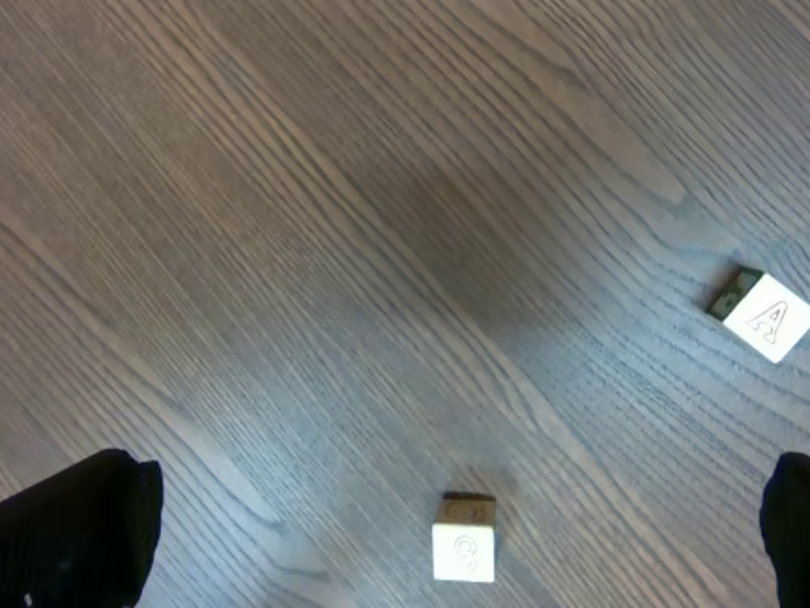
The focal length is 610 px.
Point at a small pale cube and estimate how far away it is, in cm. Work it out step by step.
Pixel: (462, 530)
Edge pixels: (433, 539), (492, 539)
Apparent size = 492 - 433 = 59 px
Real size ≈ 3.0 cm
Distance = focal length * real size / apparent size = 610 * 3.0 / 59 = 31.0 cm
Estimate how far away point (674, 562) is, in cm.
31.9
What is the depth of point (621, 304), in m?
0.312
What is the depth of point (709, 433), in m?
0.310
